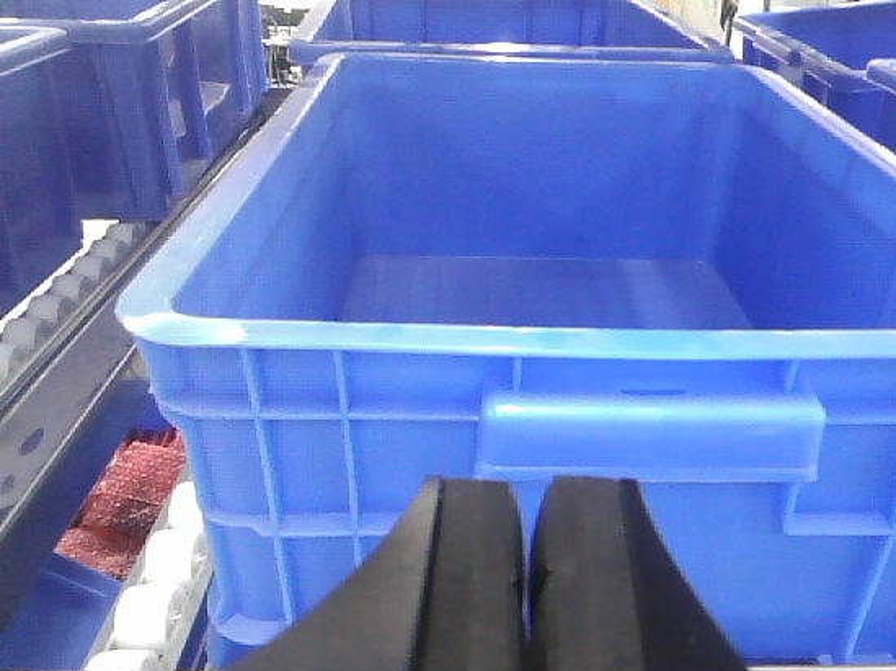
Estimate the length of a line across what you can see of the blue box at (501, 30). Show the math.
Real size ~ 38.5 cm
Endpoints: (296, 32), (689, 29)
Size in pixels = sqrt((689 - 296)**2 + (32 - 29)**2) = 393 px
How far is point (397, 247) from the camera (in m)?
0.692
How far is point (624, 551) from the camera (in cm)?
10.1
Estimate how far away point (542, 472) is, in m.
0.264
